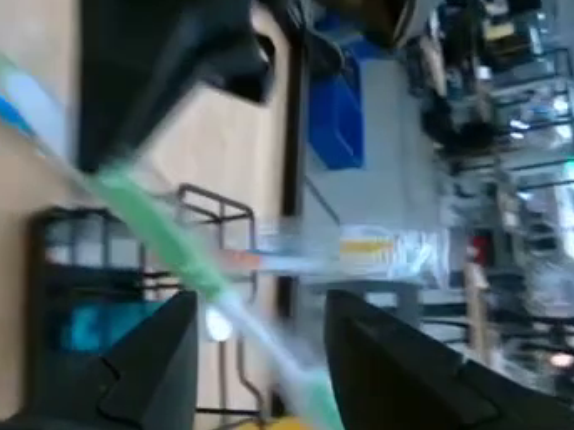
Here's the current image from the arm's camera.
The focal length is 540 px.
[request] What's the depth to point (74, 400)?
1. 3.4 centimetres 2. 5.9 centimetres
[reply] 2
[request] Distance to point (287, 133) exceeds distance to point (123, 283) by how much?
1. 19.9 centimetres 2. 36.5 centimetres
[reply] 2
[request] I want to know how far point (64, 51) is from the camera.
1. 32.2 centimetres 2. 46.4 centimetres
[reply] 1
